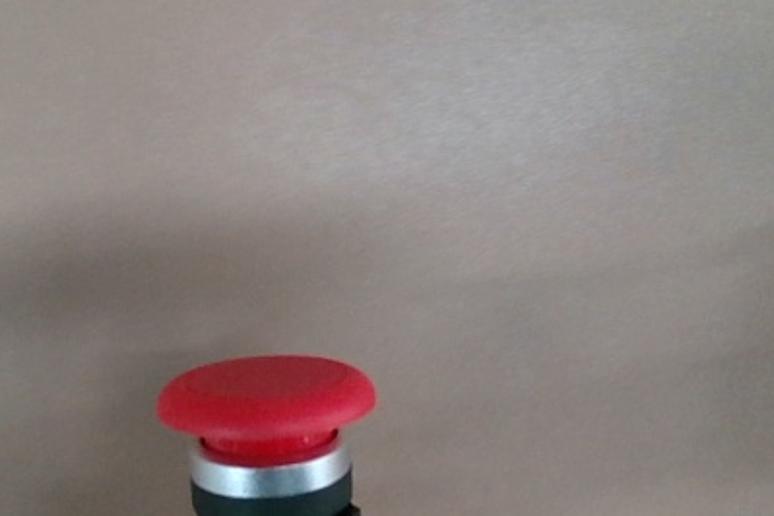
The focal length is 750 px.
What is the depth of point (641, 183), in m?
0.212
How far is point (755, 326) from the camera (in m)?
0.221
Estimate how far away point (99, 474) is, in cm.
22.4
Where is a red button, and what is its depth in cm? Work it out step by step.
Position in the image: (270, 410)
Opposite edges: (158, 411), (369, 411)
Size in pixels = 369 - 158 = 211 px
Actual size ~ 3.8 cm
Distance = focal length * actual size / size in pixels = 750 * 3.8 / 211 = 13.5 cm
